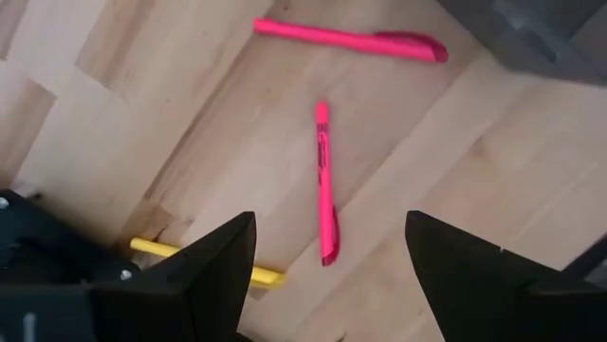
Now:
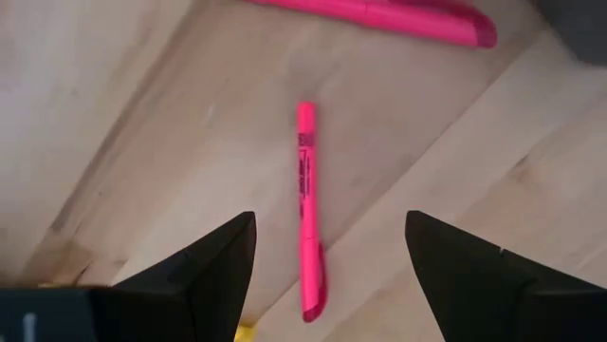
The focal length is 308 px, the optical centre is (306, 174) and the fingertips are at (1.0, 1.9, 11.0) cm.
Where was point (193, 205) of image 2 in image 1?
[243, 178]
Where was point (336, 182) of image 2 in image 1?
[344, 159]
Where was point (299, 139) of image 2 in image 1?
[317, 128]
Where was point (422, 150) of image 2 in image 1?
[405, 134]
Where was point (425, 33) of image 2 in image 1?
[400, 54]
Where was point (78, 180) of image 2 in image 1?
[165, 161]
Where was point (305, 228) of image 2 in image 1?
[323, 195]
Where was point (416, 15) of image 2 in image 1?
[393, 43]
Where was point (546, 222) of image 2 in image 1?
[500, 189]
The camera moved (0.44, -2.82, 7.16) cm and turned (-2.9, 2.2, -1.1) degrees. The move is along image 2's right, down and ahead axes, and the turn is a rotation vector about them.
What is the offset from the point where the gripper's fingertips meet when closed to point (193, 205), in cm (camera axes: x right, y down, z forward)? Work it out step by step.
Same point in image 1: (243, 178)
Lens distortion: small
With the camera's turn undone = (243, 178) rotated by (2.9, -2.2, 1.1) degrees = (231, 161)
Shift in y = 161 - 205 = -44 px
Pixels from centre = 161 - 174 = -13 px
Depth = (focal length * move down - pixels from centre * move ahead) / shift = (308 * (-2.82) - (-13) * 7.16) / (-44) = (-868.56 - (-93.08)) / (-44) = -775.48 / (-44) = 17.6 cm
Right of the camera = (x - centre x) * depth / focal length = (193 - 306) * 17.6 / 308 = -6.5 cm
Down from the camera = (y - centre y) * depth / focal length = (205 - 174) * 17.6 / 308 = 1.8 cm
Offset = (right, down, depth) - fingertips = (-6.5, 1.8, 17.6) - (1.0, 1.9, 11.0) = (-7.5, -0.1, 6.6) cm
Between the fingers? no
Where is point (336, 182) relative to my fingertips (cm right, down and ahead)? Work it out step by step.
Same point in image 1: (344, 159)
Lens distortion: small
With the camera's turn undone = (344, 159) rotated by (2.9, -2.2, 1.1) degrees = (333, 144)
Shift in y = 144 - 182 = -38 px
Pixels from centre = 144 - 174 = -30 px
Depth = (focal length * move down - pixels from centre * move ahead) / shift = (308 * (-2.82) - (-30) * 7.16) / (-38) = (-868.56 - (-214.8)) / (-38) = -653.76 / (-38) = 17.2 cm
Right of the camera = (x - centre x) * depth / focal length = (336 - 306) * 17.2 / 308 = 1.7 cm
Down from the camera = (y - centre y) * depth / focal length = (182 - 174) * 17.2 / 308 = 0.4 cm
Offset = (right, down, depth) - fingertips = (1.7, 0.4, 17.2) - (1.0, 1.9, 11.0) = (0.7, -1.5, 6.2) cm
Between the fingers? no
